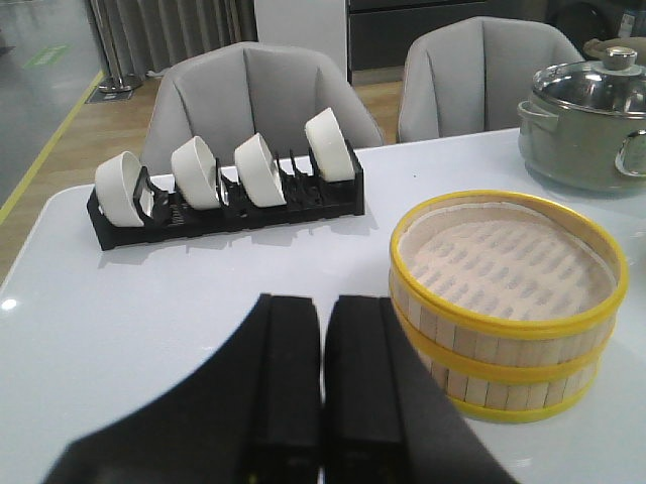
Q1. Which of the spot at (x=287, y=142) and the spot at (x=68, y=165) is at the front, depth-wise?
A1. The spot at (x=287, y=142)

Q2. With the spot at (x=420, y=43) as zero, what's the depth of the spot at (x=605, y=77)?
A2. -344mm

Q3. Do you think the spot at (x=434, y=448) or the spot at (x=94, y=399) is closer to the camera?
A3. The spot at (x=434, y=448)

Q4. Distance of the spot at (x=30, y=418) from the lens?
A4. 507mm

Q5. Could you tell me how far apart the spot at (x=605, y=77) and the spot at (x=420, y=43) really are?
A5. 445mm

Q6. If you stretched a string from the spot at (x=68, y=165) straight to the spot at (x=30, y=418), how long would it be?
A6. 2635mm

